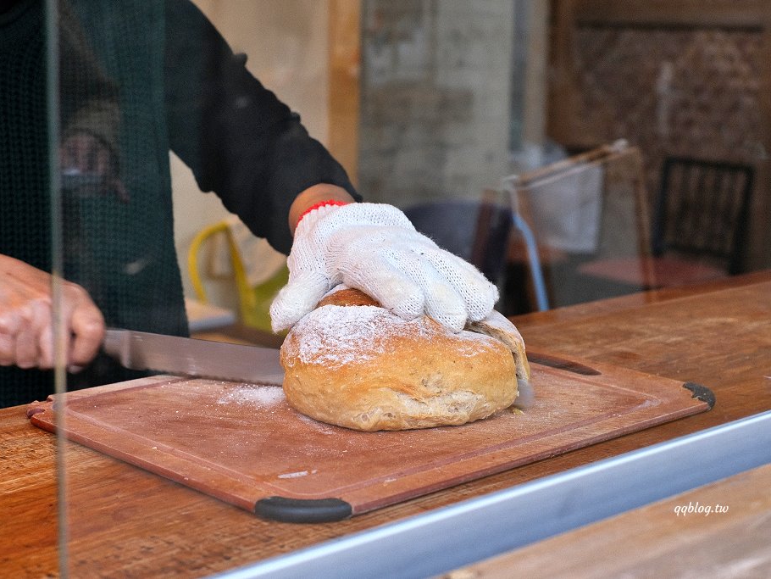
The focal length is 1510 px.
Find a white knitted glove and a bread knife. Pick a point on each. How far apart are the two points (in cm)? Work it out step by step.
White knitted glove: pixel (379, 267), depth ~ 124.4 cm
Bread knife: pixel (194, 358), depth ~ 129.4 cm
Difference across the image ~ 17.6 cm
Depth difference = 129.4 - 124.4 = 5.0 cm
Distance = sqrt(difference across the image**2 + depth difference**2) = sqrt(17.6**2 + 5.0**2) = 18.3 cm
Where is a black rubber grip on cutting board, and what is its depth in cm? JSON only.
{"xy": [302, 509], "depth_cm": 105.8}
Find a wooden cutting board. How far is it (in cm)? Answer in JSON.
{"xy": [340, 459], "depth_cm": 116.1}
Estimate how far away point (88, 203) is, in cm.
101.7
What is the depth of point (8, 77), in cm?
150.8
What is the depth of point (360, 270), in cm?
126.4
